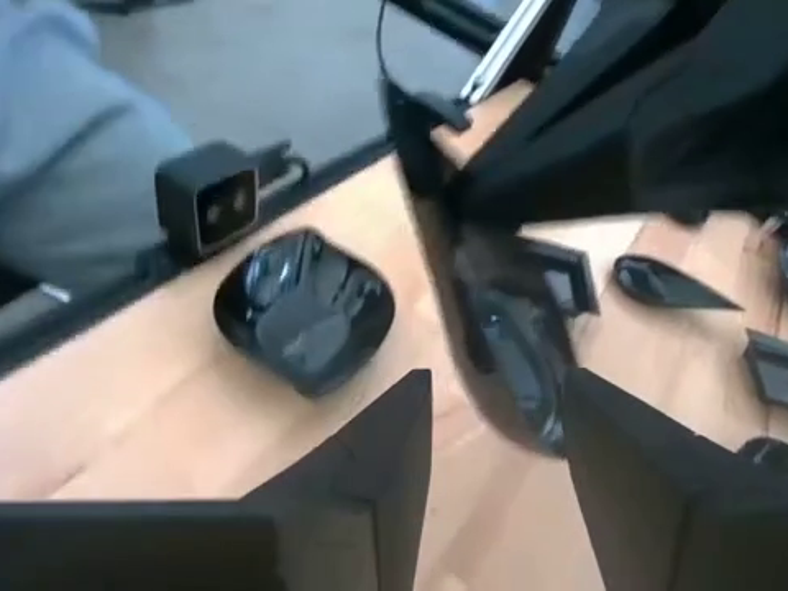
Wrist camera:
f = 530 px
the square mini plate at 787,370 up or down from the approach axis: down
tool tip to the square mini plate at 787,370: 357 mm
